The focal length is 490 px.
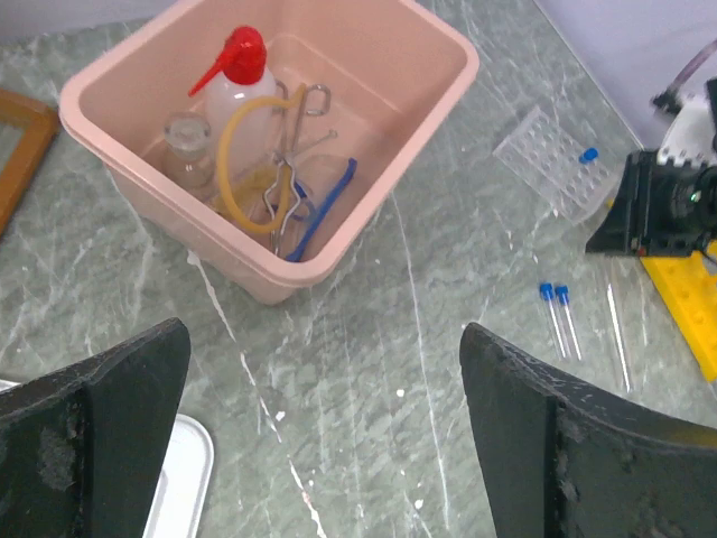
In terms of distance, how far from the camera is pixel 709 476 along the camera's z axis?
49mm

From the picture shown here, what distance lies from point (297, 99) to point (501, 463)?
0.486 metres

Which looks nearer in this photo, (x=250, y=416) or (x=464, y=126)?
(x=250, y=416)

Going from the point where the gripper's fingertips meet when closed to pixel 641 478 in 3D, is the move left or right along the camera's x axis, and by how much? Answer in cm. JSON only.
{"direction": "right", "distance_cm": 4.6}

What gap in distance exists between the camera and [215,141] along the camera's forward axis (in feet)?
1.383

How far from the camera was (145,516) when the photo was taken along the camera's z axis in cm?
11.5

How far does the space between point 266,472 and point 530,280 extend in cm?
33.7

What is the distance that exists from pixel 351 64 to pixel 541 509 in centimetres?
49.2

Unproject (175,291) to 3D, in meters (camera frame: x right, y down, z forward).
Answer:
(-0.163, 0.020, 0.424)

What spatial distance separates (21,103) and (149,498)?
430 mm

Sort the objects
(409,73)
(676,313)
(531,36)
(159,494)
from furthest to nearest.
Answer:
(531,36) > (676,313) > (409,73) > (159,494)

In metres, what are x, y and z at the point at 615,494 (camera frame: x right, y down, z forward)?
(0.034, 0.030, 0.065)

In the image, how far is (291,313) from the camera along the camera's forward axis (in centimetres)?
44.8

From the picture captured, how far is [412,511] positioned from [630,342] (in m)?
0.312

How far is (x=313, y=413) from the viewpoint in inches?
16.51

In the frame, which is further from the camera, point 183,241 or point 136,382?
point 183,241

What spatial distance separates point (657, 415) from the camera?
0.265 feet

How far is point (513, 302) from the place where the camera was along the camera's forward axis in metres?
0.519

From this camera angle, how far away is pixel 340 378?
437mm

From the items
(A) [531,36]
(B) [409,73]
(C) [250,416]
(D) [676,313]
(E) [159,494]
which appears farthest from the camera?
(A) [531,36]

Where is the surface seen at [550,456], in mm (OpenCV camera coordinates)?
(33, 33, 85)

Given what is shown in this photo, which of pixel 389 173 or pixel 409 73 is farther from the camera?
pixel 409 73

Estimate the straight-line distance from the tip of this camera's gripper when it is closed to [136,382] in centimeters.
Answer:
5.7

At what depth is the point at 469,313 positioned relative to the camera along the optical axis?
50.0 centimetres

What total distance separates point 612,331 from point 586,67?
396 millimetres

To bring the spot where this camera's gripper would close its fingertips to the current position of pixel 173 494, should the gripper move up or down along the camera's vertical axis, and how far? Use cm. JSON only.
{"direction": "down", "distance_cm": 15.2}

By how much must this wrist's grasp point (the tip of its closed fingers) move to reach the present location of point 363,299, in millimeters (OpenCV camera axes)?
(16, 12, 323)
